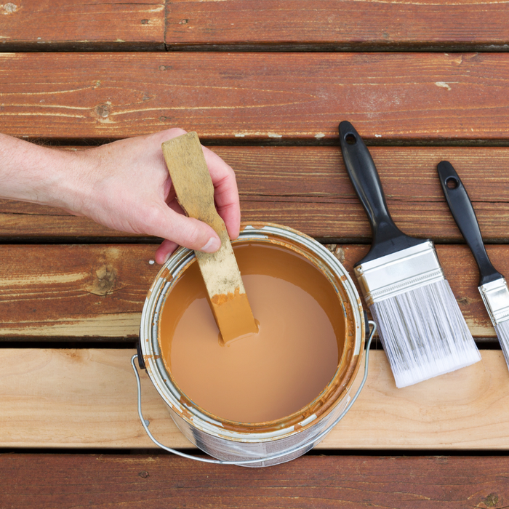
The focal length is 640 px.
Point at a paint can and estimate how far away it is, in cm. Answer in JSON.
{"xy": [280, 430], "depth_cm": 44.9}
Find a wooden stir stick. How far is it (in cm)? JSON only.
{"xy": [219, 260], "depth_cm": 48.2}
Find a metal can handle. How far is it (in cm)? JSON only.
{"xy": [266, 457], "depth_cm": 50.3}
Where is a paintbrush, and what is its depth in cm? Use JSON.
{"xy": [405, 285], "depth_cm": 56.0}
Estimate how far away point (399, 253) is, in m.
0.567
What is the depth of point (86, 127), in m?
0.614
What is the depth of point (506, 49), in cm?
63.2
